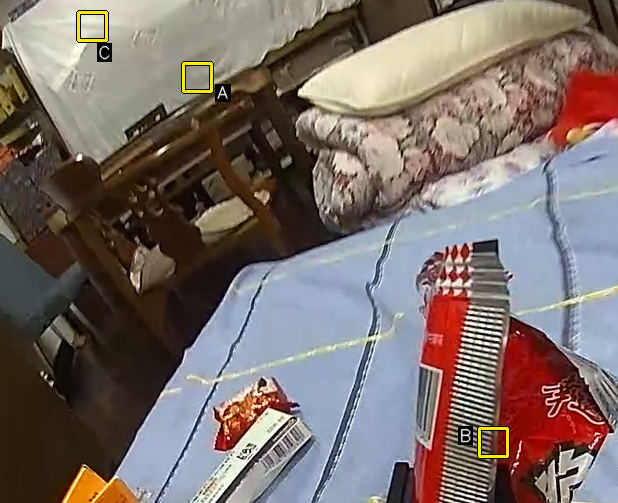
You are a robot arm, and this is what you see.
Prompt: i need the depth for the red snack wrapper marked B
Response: around 0.079 metres

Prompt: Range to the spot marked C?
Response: around 2.848 metres

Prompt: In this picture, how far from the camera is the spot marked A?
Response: around 3.090 metres

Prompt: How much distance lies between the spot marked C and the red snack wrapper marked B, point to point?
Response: around 3.437 metres

